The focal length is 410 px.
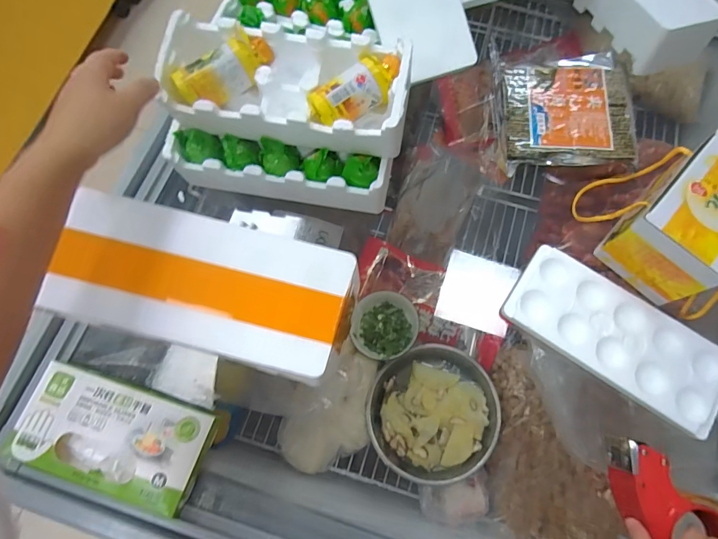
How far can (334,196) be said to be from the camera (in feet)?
1.792

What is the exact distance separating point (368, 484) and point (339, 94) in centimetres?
61.1

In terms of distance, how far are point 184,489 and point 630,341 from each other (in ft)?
1.863

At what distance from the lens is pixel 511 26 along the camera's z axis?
71.5cm

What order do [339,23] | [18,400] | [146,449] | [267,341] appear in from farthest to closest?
1. [339,23]
2. [18,400]
3. [146,449]
4. [267,341]

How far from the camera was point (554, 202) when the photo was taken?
2.421 ft

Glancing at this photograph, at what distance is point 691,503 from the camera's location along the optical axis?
0.404m

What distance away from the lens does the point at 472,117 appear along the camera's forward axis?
2.812 feet

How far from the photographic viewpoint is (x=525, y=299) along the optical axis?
0.524 meters

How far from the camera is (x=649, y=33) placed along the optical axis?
54.3 cm

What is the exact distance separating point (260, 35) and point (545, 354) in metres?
0.544

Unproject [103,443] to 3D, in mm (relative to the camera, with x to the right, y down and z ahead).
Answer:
(-295, 203, 510)

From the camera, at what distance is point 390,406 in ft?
2.207

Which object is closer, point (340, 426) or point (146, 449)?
point (146, 449)

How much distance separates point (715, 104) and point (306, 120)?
82.8 cm

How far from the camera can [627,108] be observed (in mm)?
580

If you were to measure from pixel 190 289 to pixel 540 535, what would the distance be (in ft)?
2.089

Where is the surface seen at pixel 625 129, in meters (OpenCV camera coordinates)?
(0.391, -0.204, 0.562)

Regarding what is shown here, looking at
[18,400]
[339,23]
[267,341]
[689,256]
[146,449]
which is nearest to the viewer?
[267,341]

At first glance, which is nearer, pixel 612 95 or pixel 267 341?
pixel 267 341

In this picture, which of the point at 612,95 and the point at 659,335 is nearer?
the point at 659,335

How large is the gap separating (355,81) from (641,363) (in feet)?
1.633

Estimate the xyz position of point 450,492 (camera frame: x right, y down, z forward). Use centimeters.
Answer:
(14.5, 34.5, 62.4)
